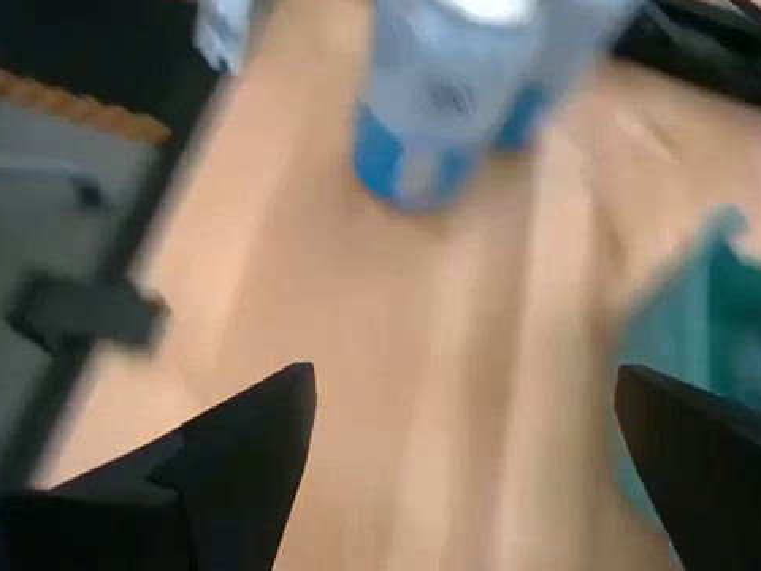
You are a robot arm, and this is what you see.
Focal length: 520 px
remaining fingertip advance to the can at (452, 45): 0.100 metres.
